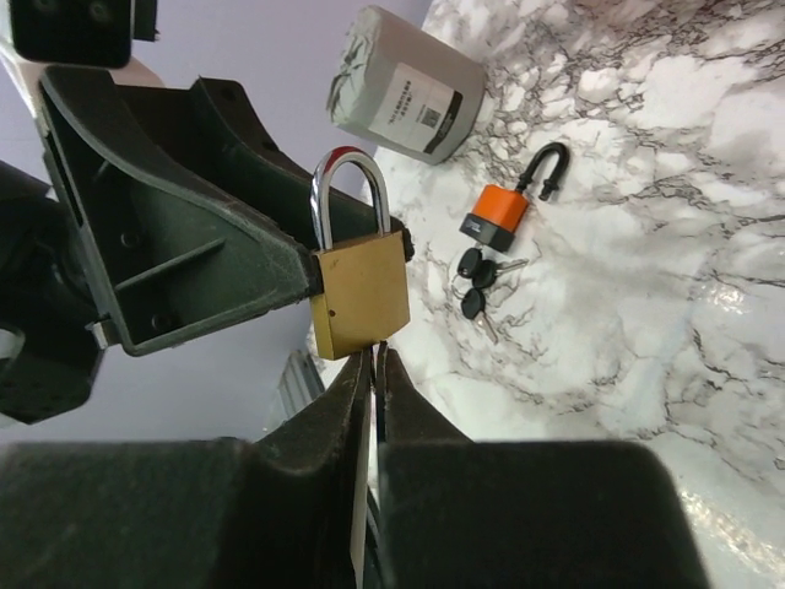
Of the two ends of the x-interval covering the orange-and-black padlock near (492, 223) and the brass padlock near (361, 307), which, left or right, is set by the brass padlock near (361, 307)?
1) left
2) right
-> 1
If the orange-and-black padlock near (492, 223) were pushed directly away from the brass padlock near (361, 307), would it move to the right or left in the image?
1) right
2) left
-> 1
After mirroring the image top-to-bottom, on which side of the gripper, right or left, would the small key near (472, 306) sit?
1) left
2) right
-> 2
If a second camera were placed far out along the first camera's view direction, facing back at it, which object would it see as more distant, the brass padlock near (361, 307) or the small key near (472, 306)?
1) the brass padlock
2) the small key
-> 1
